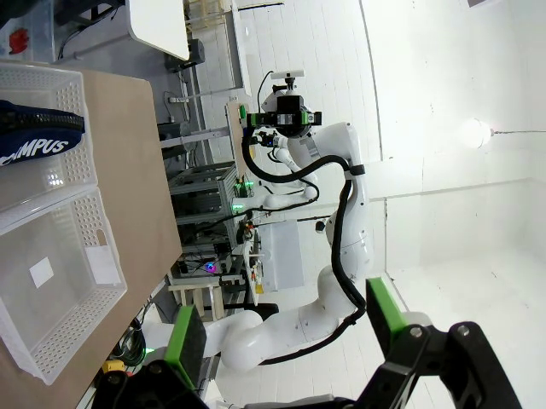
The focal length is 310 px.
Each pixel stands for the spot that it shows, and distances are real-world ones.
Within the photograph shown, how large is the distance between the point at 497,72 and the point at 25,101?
17.261 ft

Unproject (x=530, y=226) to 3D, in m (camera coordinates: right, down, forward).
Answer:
(4.442, 0.294, 4.043)

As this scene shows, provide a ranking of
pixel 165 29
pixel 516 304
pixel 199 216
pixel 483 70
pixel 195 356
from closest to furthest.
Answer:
1. pixel 195 356
2. pixel 165 29
3. pixel 199 216
4. pixel 516 304
5. pixel 483 70

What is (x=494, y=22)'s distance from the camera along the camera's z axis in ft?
10.486

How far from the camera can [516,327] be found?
272.5 centimetres

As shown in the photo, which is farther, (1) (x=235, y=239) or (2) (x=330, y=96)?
(2) (x=330, y=96)

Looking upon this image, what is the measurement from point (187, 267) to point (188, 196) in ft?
2.195

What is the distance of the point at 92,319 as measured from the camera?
17.40 inches

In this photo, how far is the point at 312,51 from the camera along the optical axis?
12.605 ft

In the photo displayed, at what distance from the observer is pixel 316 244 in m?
4.158

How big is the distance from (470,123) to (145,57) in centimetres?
390.9

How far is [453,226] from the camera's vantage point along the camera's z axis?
14.460 ft

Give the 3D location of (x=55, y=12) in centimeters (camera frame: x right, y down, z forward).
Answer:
(-125.8, -113.3, 117.9)

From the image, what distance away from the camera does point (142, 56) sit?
256.5 cm

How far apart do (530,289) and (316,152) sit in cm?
446.7

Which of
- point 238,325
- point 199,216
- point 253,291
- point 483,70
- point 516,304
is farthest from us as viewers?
point 483,70

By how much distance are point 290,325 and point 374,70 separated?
3983mm

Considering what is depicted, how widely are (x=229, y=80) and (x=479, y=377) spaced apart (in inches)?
171.83

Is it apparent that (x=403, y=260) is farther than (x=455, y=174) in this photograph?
Yes

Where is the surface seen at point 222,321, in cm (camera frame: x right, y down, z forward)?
(-15.8, 34.4, 89.6)

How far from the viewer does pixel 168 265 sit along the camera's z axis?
92.2 cm

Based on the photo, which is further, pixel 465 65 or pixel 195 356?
pixel 465 65

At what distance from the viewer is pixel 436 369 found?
92mm
